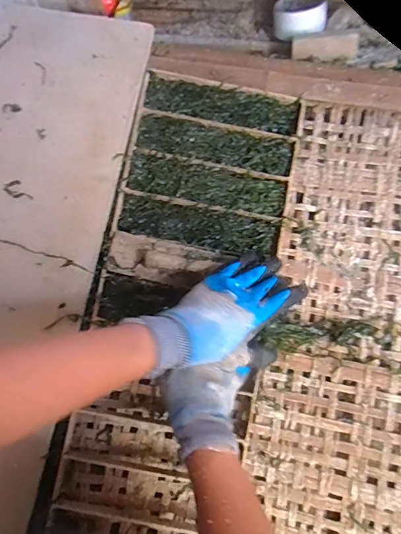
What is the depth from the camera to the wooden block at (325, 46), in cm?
61.1
